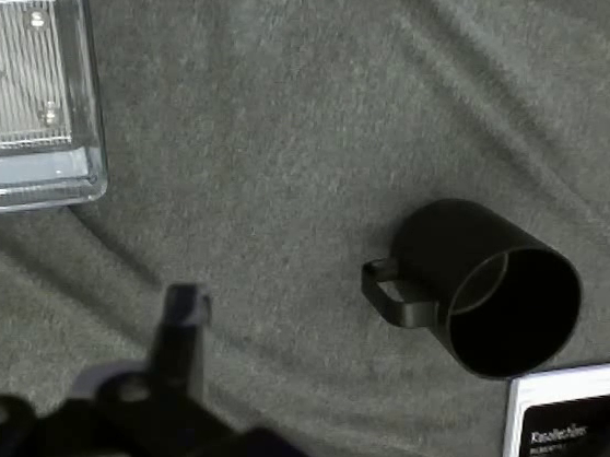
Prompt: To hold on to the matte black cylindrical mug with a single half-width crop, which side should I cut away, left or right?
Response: left

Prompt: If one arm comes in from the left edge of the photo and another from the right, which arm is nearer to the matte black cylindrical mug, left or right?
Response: right

